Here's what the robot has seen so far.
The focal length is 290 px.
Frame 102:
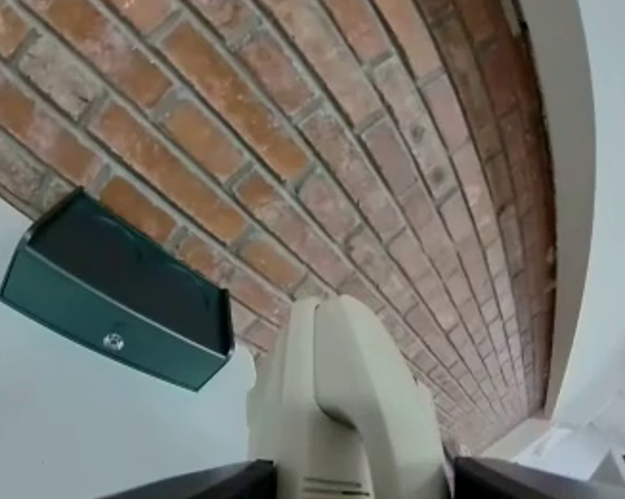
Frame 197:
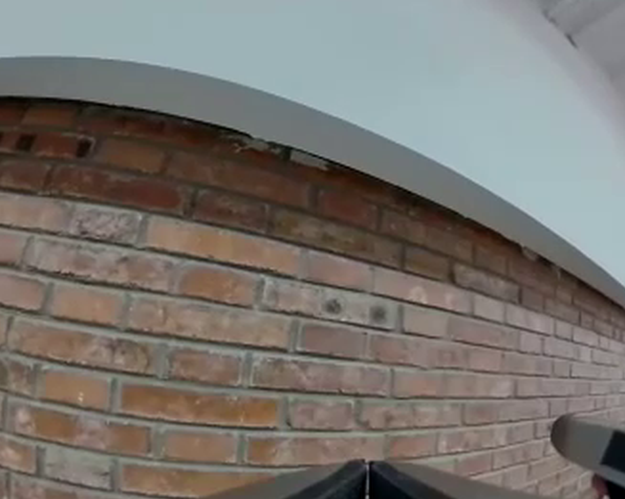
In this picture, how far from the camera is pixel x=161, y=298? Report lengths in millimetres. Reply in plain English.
402 millimeters or so.
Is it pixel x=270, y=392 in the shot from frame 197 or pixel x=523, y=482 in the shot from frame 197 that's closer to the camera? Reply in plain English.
Looks like pixel x=270, y=392 in the shot from frame 197.
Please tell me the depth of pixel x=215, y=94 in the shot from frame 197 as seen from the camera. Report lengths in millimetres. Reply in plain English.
I'd estimate 389 millimeters.
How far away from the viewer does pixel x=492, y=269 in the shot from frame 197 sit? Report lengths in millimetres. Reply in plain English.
600 millimeters.
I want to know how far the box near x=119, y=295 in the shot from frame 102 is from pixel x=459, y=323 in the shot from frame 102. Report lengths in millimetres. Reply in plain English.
~737 millimeters
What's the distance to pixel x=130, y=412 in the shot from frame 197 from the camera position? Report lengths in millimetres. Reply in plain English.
About 341 millimeters from the camera.
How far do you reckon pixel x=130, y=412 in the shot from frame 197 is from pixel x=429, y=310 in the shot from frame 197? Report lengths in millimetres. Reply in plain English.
Estimated: 530 millimeters.
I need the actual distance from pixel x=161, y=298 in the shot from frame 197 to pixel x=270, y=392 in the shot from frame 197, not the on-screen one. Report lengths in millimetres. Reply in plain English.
The distance is about 210 millimeters.
